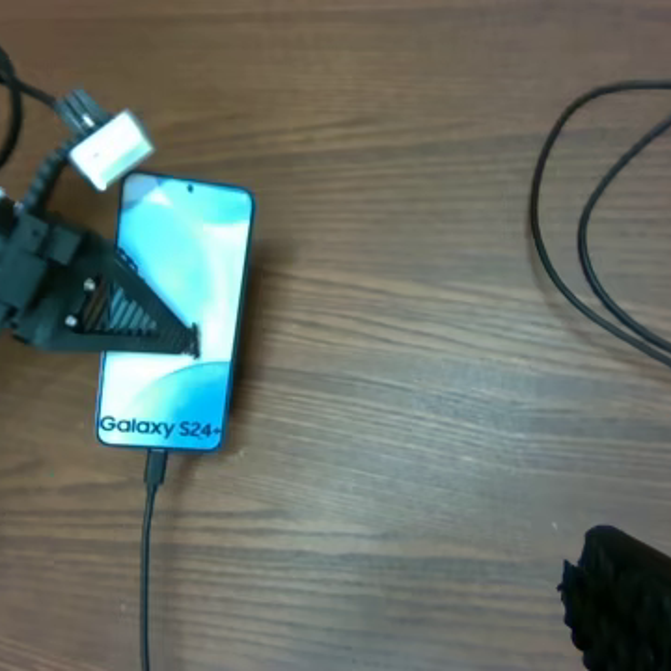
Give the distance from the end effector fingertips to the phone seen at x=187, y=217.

approximately 27.6 cm

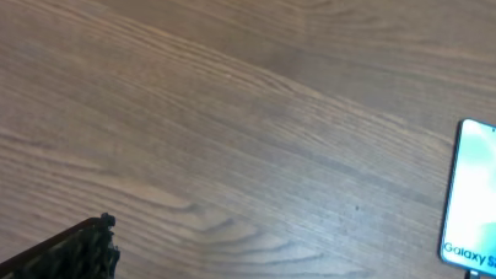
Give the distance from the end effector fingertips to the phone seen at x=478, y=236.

approximately 36.9 cm

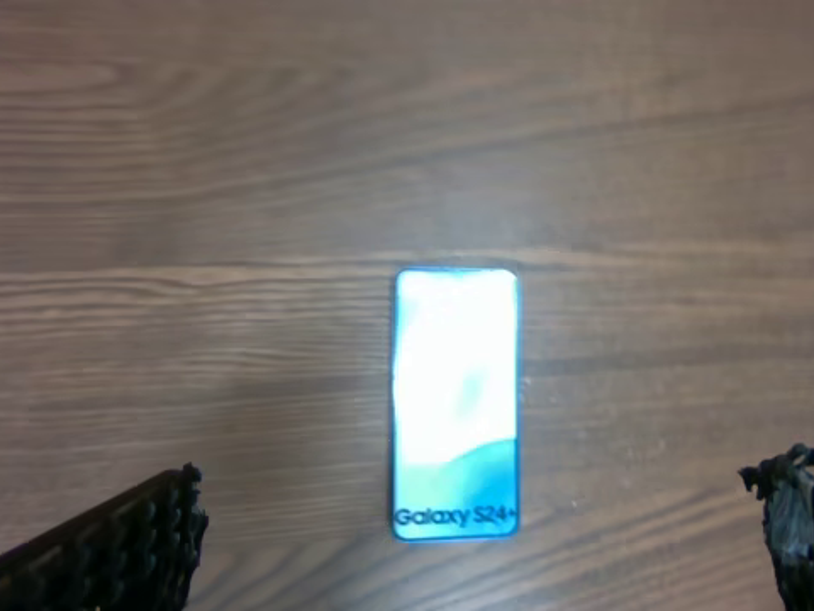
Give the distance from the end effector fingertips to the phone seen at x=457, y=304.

approximately 24.3 cm

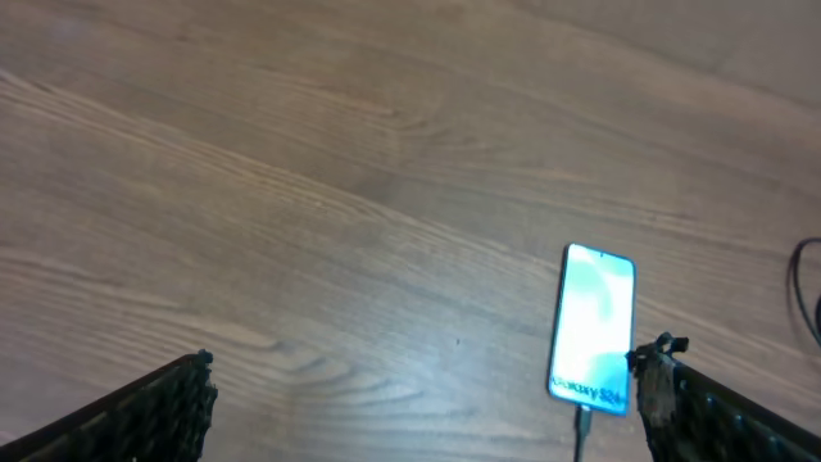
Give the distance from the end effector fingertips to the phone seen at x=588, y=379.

approximately 35.3 cm

